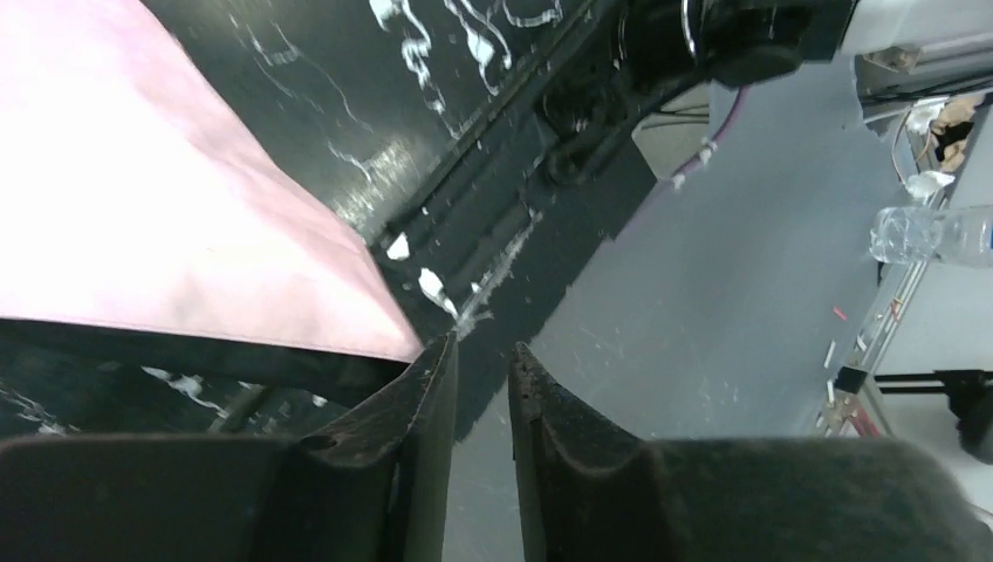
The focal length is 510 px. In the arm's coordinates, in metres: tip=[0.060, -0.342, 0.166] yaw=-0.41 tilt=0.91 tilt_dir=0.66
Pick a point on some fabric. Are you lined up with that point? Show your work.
Fabric: pixel (166, 239)
Going straight down, the gripper lands at: (339, 293)
Gap right in the image ≈ -0.078 m
Gap up in the image ≈ 0.032 m
Image right, in the arm's axes = (cos(yaw), sin(yaw)) = (cos(-0.41), sin(-0.41)) = (0.917, -0.399)
Image up, in the arm's axes = (-sin(yaw), cos(yaw)) = (0.399, 0.917)
Move = gap right * image right + gap up * image up = -0.078 * (0.917, -0.399) + 0.032 * (0.399, 0.917) = (-0.059, 0.060) m
New position = tip + move = (0.060, -0.342) + (-0.059, 0.060) = (0.001, -0.282) m
Distance to move = sqrt((-0.059)^2 + 0.060^2) = 0.084 m
Lined up (within 0.02 m)? 0.084 >= 0.02, so no
